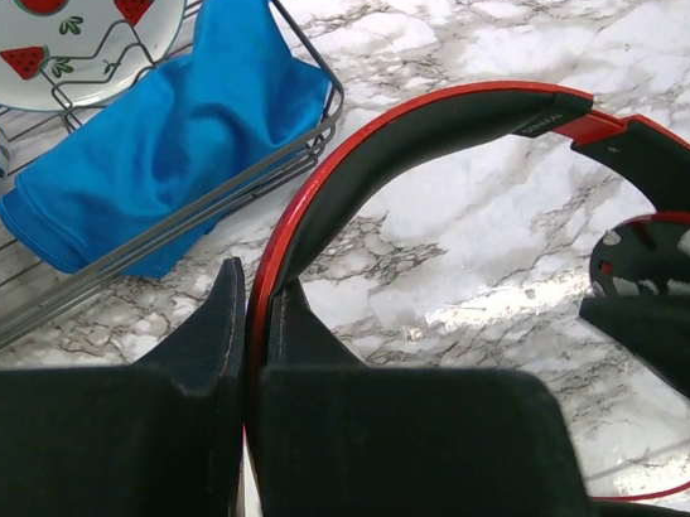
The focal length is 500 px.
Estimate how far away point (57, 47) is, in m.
0.411
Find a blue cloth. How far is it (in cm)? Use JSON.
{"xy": [218, 107], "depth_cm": 32.3}
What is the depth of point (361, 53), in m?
0.474
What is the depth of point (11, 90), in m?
0.412
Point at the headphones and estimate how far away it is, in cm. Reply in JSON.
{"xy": [645, 257], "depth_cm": 18.8}
